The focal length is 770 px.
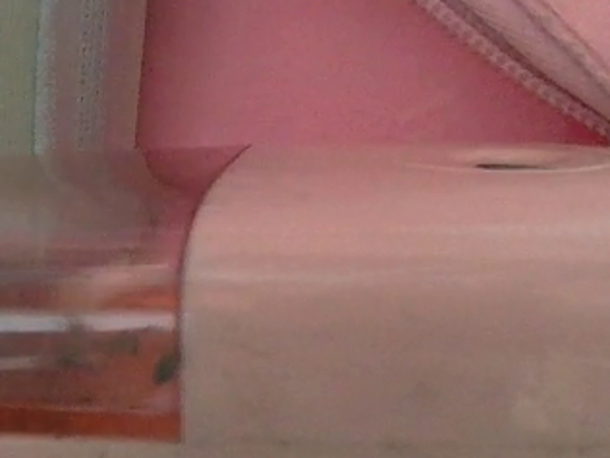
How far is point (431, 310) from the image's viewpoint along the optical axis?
0.053 metres

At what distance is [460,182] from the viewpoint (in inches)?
2.55

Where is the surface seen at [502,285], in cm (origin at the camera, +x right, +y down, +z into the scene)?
(1.4, 0.4, 5.4)

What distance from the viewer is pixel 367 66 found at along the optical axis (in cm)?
12.9

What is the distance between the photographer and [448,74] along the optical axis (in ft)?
0.412

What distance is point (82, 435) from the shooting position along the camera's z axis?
5.4 cm

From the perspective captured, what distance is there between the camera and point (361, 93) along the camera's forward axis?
0.129 m

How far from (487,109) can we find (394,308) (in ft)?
0.258

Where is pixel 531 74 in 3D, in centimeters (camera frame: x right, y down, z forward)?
(2.9, -2.0, 9.9)

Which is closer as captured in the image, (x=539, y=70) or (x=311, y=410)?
(x=311, y=410)

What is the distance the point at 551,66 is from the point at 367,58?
0.040 metres

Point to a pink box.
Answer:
[311,389]

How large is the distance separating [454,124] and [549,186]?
0.207 ft

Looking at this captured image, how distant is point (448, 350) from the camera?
5.3 cm

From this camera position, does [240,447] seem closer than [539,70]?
Yes

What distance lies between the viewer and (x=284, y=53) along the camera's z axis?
0.427 ft

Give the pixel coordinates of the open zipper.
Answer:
[485,22]
